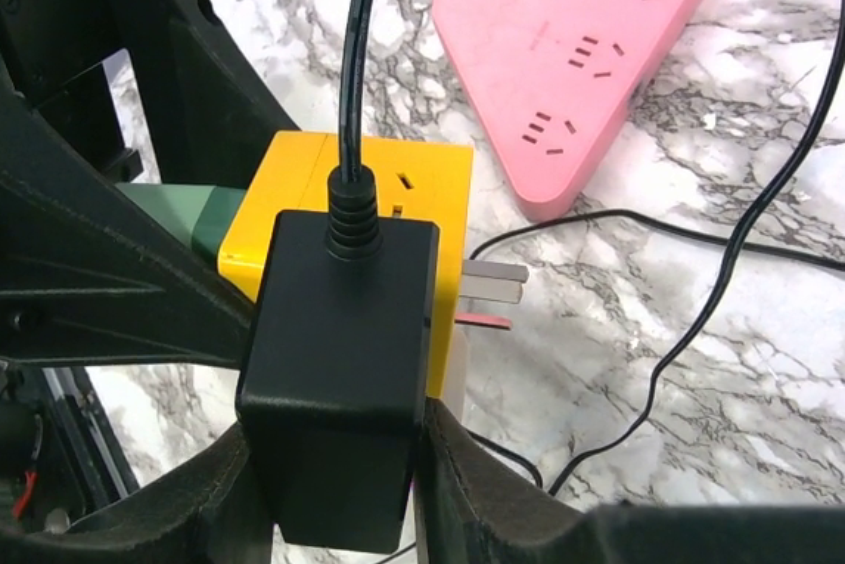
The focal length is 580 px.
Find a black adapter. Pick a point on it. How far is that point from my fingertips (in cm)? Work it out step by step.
Where the fingertips would meet: pixel (354, 411), depth ≈ 14.9 cm
Black adapter: pixel (332, 383), depth ≈ 9.1 cm
Forward = object depth − fingertip depth = 9.1 − 14.9 = -5.8 cm
Right of the fingertips ≈ -0.1 cm
Down from the fingertips ≈ -1.2 cm
Total distance = √(forward² + right² + down²) = √((-5.8)² + (-0.1)² + (-1.2)²) = 5.9 cm
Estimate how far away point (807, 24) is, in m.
0.261
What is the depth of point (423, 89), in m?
0.362
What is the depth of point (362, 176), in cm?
9.8
